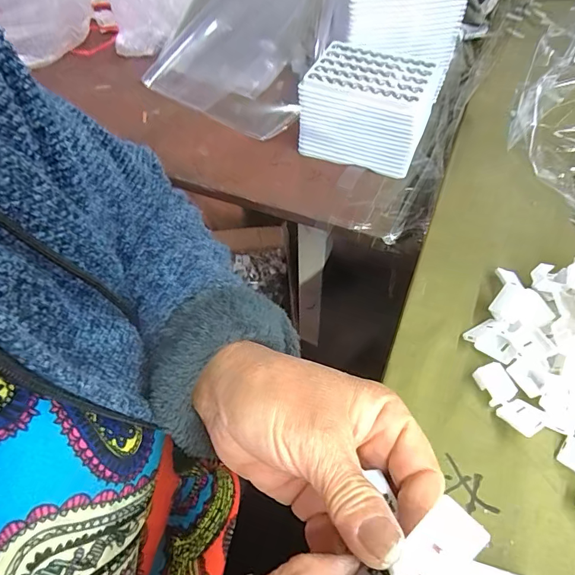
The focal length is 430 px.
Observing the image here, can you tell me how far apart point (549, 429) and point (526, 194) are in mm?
216

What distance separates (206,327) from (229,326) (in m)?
0.011

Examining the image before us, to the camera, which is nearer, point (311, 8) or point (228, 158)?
point (228, 158)

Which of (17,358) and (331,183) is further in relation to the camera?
(331,183)

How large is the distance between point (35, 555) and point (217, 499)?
18.8cm

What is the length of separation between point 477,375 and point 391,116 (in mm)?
264

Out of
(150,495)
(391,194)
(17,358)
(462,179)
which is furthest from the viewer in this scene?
(391,194)

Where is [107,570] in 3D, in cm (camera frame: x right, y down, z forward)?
(-9.4, 14.9, 22.6)

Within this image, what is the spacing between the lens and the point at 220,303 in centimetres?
22.6

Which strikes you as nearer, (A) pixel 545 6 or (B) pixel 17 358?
(B) pixel 17 358

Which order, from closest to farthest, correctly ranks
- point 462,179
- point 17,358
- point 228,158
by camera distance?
1. point 17,358
2. point 462,179
3. point 228,158

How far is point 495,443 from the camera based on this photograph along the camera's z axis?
0.885 ft

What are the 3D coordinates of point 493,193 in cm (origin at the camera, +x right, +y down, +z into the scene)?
(19.3, -8.8, 39.4)

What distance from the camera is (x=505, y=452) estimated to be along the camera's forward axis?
0.266 m

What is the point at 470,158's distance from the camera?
1.400ft

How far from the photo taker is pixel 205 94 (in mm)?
581

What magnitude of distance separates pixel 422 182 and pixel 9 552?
442 mm

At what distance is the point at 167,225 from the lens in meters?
0.313

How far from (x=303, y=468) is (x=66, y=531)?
124 mm

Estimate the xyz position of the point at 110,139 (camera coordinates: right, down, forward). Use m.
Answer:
(-0.118, -0.099, 0.293)

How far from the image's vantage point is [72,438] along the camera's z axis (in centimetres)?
20.8

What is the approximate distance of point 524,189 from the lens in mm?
387

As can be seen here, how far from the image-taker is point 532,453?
26.4 centimetres
